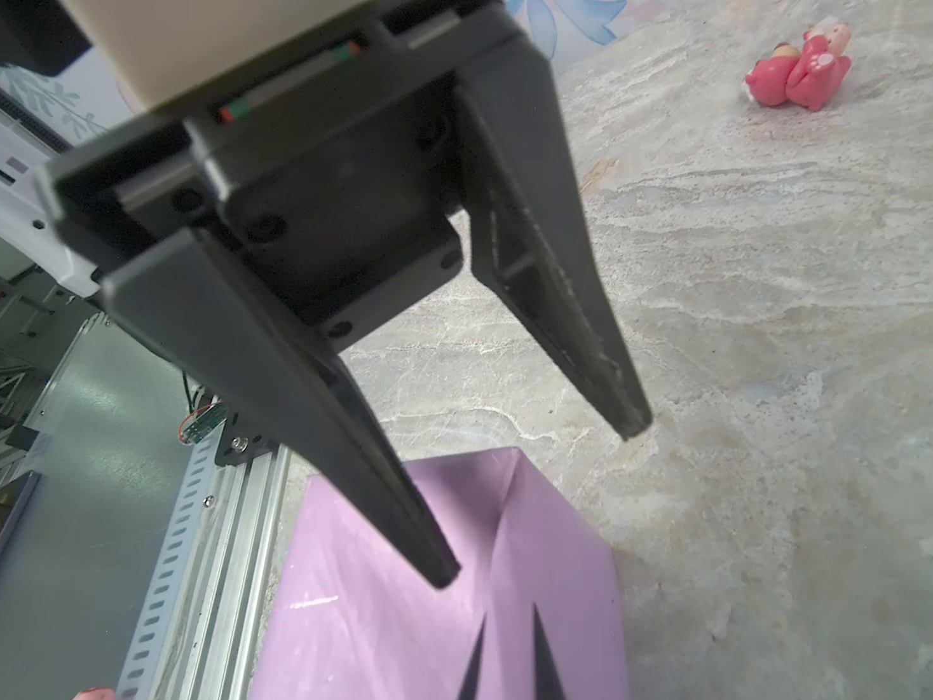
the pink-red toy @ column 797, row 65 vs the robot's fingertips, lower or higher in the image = Higher.
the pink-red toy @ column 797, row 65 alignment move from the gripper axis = 19.5 cm to the right, 13.5 cm up.
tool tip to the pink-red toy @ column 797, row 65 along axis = 27.9 cm.
